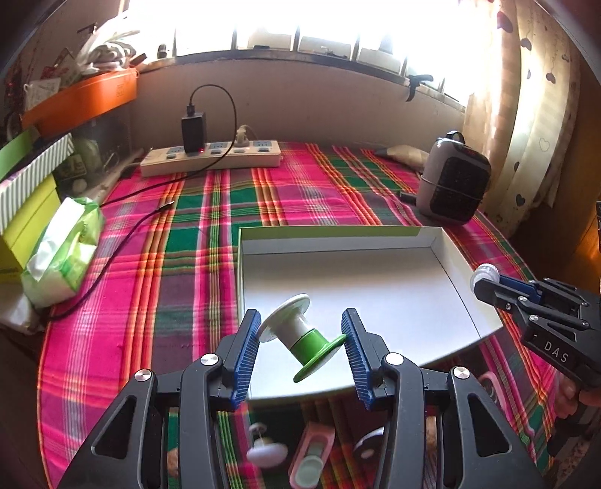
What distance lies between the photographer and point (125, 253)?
20.7cm

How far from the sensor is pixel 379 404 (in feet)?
0.208

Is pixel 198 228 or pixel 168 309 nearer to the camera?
pixel 168 309

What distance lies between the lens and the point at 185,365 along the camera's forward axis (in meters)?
0.147

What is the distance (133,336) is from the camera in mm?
151

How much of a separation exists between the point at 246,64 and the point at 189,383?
1.814 ft

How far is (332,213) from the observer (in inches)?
11.76

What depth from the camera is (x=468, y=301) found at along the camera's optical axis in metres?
0.210

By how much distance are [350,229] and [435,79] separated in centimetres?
60.4

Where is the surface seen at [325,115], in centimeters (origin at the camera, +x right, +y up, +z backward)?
(5.9, 33.2, -47.5)

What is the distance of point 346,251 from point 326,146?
0.346 m

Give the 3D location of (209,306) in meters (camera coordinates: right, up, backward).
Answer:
(-0.078, -0.043, -0.185)

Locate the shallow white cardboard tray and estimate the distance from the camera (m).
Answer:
(466, 301), 0.213 m

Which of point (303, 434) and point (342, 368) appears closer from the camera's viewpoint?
point (303, 434)

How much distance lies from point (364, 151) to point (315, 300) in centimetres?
45.0

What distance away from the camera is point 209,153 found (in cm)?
34.5

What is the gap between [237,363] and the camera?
7.7cm

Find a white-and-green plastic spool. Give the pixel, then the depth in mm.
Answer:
(302,343), 100 mm

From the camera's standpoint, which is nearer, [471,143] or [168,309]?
[168,309]
